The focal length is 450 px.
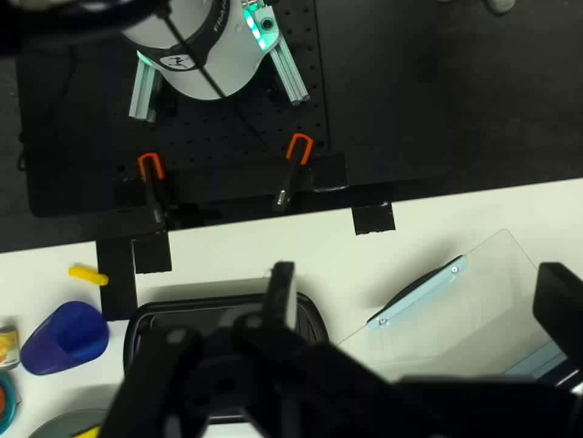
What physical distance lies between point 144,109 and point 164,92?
0.132ft

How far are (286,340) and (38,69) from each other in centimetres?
73.0

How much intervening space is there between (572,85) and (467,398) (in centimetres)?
144.7

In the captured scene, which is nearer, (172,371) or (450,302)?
(172,371)

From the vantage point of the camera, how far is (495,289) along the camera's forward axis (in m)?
0.517

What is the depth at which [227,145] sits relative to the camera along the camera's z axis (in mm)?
633

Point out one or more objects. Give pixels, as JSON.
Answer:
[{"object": "open glass door", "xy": [486, 310]}]

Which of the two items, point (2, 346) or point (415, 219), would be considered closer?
point (415, 219)

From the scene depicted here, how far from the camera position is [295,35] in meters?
0.614

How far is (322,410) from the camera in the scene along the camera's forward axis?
8.5 cm

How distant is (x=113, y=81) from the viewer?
0.665m

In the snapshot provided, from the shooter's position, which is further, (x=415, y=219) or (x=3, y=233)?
(x=3, y=233)

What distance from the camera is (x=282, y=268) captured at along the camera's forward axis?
5.95 inches

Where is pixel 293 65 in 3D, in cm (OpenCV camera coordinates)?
(0.3, -20.5, 59.8)

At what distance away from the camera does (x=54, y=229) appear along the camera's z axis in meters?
1.525

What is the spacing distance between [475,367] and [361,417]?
0.512m

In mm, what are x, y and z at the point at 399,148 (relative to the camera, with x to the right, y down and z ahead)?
(147, -95, 595)

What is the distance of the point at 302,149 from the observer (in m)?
0.607
